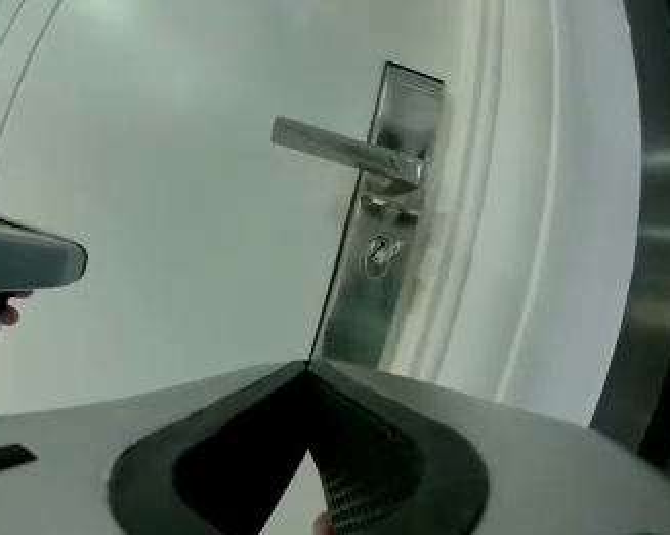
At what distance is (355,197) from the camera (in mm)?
300

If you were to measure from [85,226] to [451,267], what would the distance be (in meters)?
0.37

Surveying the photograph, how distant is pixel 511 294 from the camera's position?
0.928 ft

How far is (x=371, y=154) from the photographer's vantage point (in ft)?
0.77

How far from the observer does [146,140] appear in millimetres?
262

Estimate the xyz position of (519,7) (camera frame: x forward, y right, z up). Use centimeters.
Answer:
(26.2, 23.1, 29.8)

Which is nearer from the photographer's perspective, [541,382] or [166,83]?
[166,83]

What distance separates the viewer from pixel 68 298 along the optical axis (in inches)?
10.37

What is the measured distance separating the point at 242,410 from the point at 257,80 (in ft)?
1.00

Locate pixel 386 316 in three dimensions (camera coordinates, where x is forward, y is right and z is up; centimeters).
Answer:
(31.0, 5.1, -4.9)

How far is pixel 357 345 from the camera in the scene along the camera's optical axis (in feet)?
1.02

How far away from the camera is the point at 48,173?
244 mm

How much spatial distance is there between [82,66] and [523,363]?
22.47 inches

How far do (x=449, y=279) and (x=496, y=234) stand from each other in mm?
64

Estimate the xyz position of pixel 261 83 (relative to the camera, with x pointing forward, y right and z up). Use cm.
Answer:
(27.3, -7.4, 18.7)

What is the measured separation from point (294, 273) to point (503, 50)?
1.101 ft

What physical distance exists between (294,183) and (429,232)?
0.480 ft

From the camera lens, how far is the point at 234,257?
29.1cm

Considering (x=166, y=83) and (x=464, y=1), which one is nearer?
(x=166, y=83)

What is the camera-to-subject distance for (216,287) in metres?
0.29
